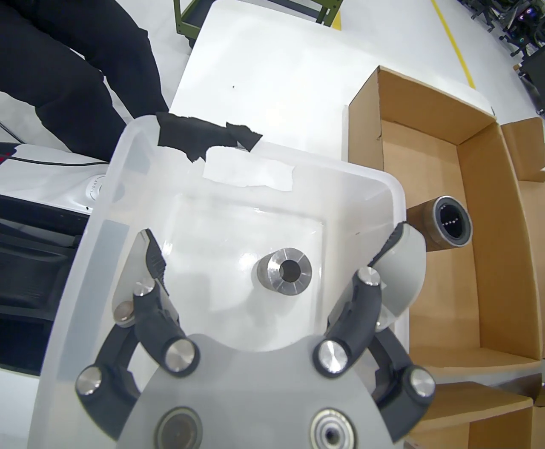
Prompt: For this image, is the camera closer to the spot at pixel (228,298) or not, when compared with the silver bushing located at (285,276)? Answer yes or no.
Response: no

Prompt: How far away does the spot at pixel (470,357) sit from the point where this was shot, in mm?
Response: approx. 202 mm

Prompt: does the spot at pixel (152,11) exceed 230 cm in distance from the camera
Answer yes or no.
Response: no

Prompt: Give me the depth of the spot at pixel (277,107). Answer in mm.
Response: approx. 275 mm

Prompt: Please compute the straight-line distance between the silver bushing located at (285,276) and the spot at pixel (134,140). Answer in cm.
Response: approx. 14.4 cm

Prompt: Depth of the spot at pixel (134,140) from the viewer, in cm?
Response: approx. 12.6 cm

